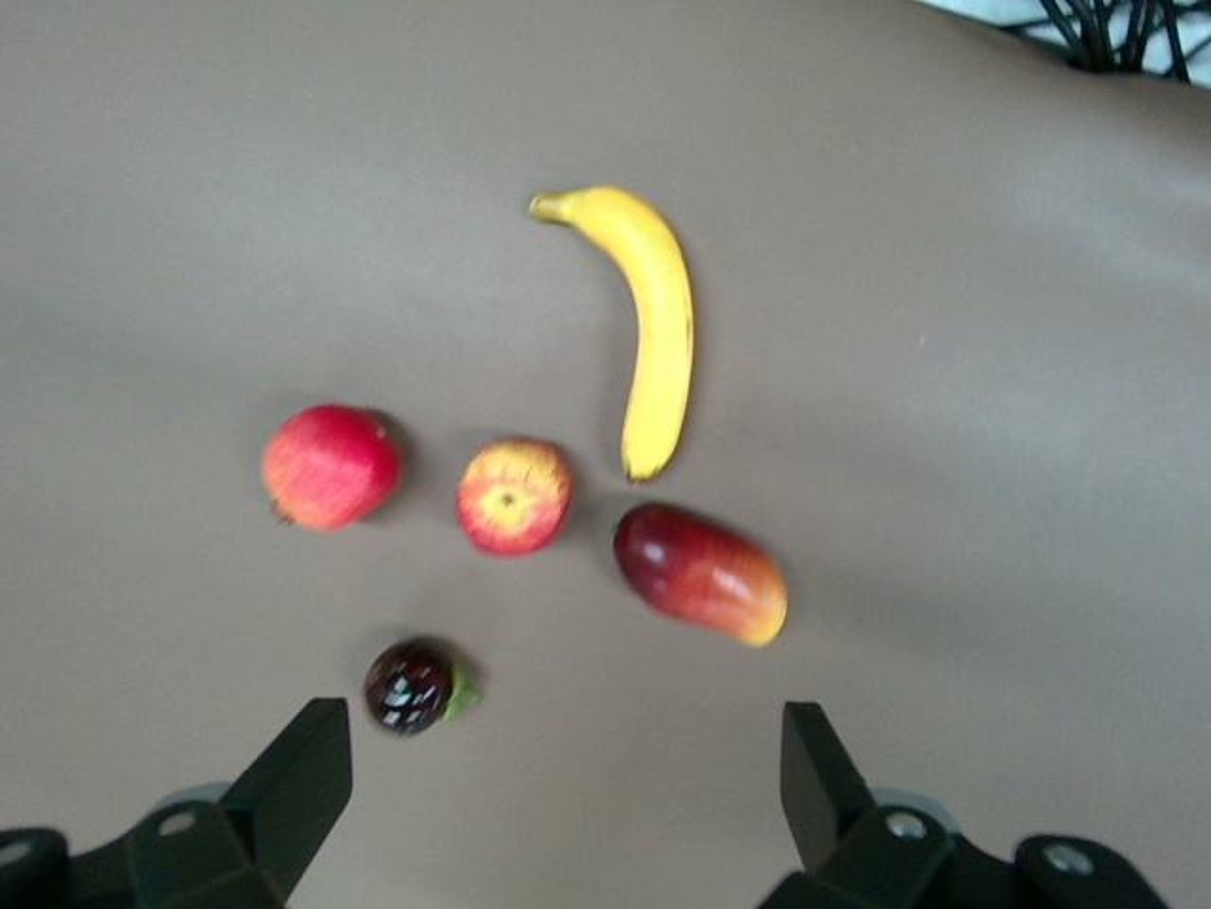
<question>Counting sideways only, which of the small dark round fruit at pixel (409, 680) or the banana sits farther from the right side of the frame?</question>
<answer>The small dark round fruit.</answer>
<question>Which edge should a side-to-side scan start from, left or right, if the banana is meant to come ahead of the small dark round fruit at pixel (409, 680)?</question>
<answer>Right.</answer>
